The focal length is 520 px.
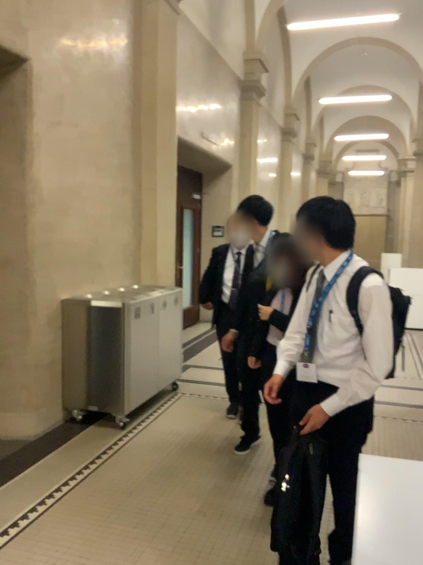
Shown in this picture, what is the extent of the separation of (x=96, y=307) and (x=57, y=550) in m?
1.88

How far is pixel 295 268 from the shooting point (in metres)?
2.59

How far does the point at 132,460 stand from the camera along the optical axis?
11.6ft

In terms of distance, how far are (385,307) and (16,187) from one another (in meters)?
2.82

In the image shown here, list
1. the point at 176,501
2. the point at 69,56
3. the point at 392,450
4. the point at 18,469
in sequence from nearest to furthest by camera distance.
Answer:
the point at 176,501, the point at 18,469, the point at 392,450, the point at 69,56

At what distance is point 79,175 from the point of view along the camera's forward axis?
14.4 ft

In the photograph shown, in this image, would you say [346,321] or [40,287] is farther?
[40,287]

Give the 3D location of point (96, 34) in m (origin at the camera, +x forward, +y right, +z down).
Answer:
(4.55, -1.00, -2.16)

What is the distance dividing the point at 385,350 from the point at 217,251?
8.38 feet

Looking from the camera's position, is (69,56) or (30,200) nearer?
(30,200)

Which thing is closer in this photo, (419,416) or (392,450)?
(392,450)

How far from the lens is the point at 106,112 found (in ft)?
15.8

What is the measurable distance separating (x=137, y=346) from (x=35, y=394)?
0.86m

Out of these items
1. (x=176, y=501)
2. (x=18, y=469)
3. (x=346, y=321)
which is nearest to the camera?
(x=346, y=321)

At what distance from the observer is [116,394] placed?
409 cm

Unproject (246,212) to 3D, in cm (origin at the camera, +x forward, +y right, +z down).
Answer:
(338, 23, -46)

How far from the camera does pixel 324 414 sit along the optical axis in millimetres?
1998

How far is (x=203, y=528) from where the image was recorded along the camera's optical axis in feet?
9.00

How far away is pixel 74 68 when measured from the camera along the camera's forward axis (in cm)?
423

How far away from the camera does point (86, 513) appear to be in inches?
113

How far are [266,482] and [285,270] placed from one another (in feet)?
4.48

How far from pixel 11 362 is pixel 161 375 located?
148 cm

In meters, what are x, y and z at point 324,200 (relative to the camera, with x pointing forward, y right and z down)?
(2.08, 0.45, -0.33)
